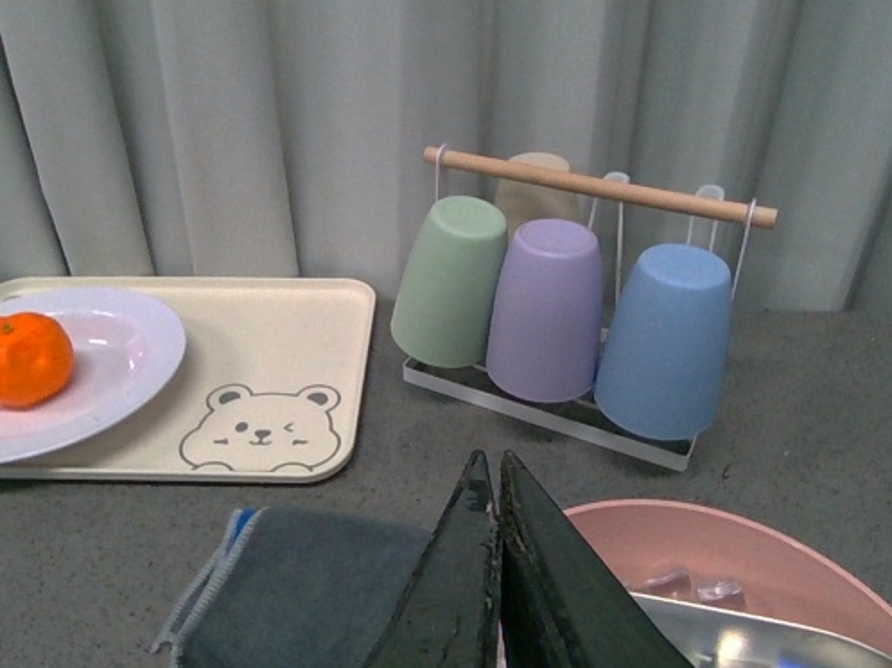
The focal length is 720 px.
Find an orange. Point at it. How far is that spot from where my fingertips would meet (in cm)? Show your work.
Where the fingertips would meet: pixel (471, 469), depth: about 10.0 cm
Orange: pixel (17, 358), depth: about 52.8 cm
Ahead = object depth - fingertip depth = 52.8 - 10.0 = 42.8 cm
Right of the fingertips: about -30.4 cm
Down from the fingertips: about 1.4 cm
Total distance = sqrt(ahead^2 + right^2 + down^2) = sqrt(42.8^2 + (-30.4)^2 + 1.4^2) = 52.5 cm
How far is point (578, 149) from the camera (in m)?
0.619
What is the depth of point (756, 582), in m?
0.330
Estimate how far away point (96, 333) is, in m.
0.636
